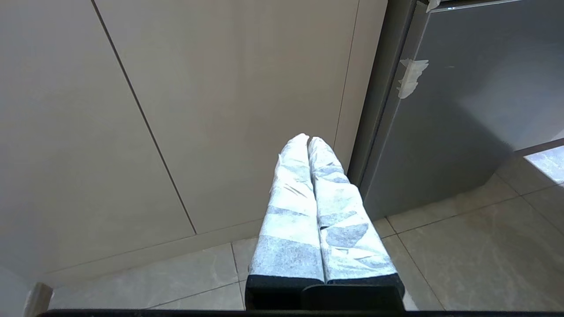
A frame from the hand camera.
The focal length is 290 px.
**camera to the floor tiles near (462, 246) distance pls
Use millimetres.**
1061

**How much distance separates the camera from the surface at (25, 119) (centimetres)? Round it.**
49

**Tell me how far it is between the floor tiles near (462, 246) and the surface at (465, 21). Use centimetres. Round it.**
85

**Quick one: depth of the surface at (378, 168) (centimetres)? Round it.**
83

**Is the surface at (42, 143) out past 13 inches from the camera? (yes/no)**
Yes.

